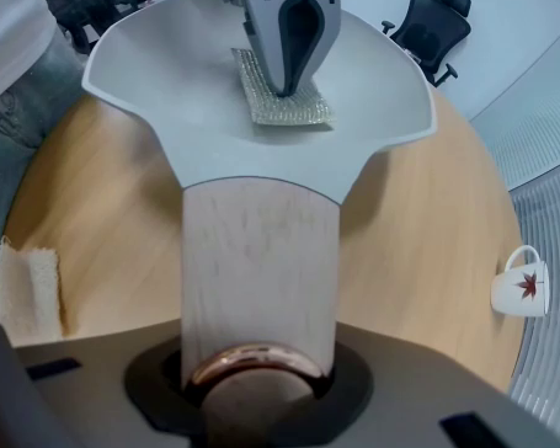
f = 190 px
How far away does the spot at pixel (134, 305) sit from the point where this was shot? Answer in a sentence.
The estimated depth of the spot at pixel (134, 305) from the camera is 12.1 centimetres.

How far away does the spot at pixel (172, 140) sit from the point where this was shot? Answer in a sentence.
The estimated depth of the spot at pixel (172, 140) from the camera is 7.0 centimetres.

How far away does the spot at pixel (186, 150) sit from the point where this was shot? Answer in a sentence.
The estimated depth of the spot at pixel (186, 150) from the camera is 6.9 centimetres.

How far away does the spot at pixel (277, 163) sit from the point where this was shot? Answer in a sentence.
The estimated depth of the spot at pixel (277, 163) from the camera is 7.4 centimetres.

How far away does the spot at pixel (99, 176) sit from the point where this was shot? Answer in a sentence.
The estimated depth of the spot at pixel (99, 176) from the camera is 13.6 centimetres.

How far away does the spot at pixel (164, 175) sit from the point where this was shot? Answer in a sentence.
The estimated depth of the spot at pixel (164, 175) from the camera is 15.1 centimetres.

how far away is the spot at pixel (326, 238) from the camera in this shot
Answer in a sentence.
Looking through the camera, the spot at pixel (326, 238) is about 7.0 centimetres away.

